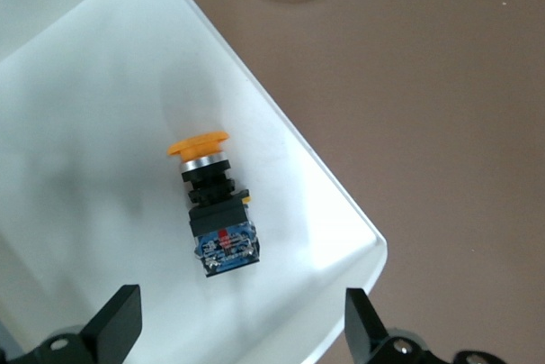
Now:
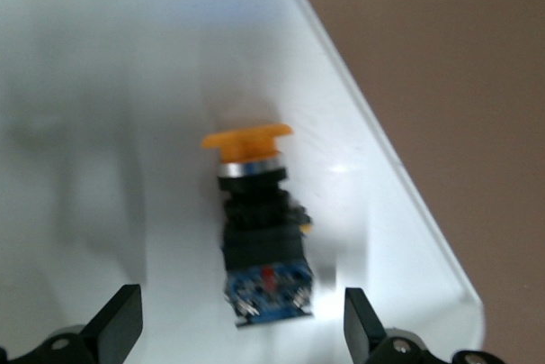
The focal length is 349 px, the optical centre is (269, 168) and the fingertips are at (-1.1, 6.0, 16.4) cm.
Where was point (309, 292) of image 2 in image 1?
[256, 245]
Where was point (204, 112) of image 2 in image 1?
[169, 132]
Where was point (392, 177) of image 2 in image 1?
[311, 161]
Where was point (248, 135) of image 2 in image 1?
[196, 140]
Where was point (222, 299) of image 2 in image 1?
[195, 258]
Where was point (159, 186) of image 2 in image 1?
[142, 188]
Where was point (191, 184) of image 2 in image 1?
[164, 182]
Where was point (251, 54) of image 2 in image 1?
[197, 87]
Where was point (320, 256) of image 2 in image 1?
[267, 223]
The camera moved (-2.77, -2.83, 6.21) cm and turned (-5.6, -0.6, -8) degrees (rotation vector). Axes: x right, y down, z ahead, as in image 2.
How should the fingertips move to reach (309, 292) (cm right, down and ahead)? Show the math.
Match in image 1: (256, 245)
Lens distortion: small
Corrected for the turn = (256, 245) rotated by (5.6, 0.6, 8) degrees = (252, 208)
Shift in y = 208 - 292 = -84 px
Pixels from centre = 208 - 168 = 40 px
Depth = (focal length × move down - pixels from centre × move ahead) / shift = (349 × (-2.83) - 40 × 6.21) / (-84) = (-987.67 - 248.4) / (-84) = -1236.07 / (-84) = 14.7 cm
Right of the camera = (x - centre x) × depth / focal length = (309 - 269) × 14.7 / 349 = 1.7 cm
Down from the camera = (y - centre y) × depth / focal length = (292 - 168) × 14.7 / 349 = 5.2 cm
Offset = (right, down, depth) - fingertips = (1.7, 5.2, 14.7) - (-1.1, 6.0, 16.4) = (2.8, -0.8, -1.7) cm
Is that point where the fingertips would close? maybe
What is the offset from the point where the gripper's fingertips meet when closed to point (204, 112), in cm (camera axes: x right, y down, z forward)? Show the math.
Match in image 1: (169, 132)
Lens distortion: small
Corrected for the turn = (169, 132) rotated by (5.6, 0.6, 8) degrees = (180, 84)
Shift in y = 84 - 112 = -28 px
Pixels from centre = 84 - 168 = -84 px
Depth = (focal length × move down - pixels from centre × move ahead) / shift = (349 × (-2.83) - (-84) × 6.21) / (-28) = (-987.67 - (-521.64)) / (-28) = -466.03 / (-28) = 16.6 cm
Right of the camera = (x - centre x) × depth / focal length = (204 - 269) × 16.6 / 349 = -3.1 cm
Down from the camera = (y - centre y) × depth / focal length = (112 - 168) × 16.6 / 349 = -2.7 cm
Offset = (right, down, depth) - fingertips = (-3.1, -2.7, 16.6) - (-1.1, 6.0, 16.4) = (-2.0, -8.7, 0.2) cm
Is that point where the fingertips would close? no
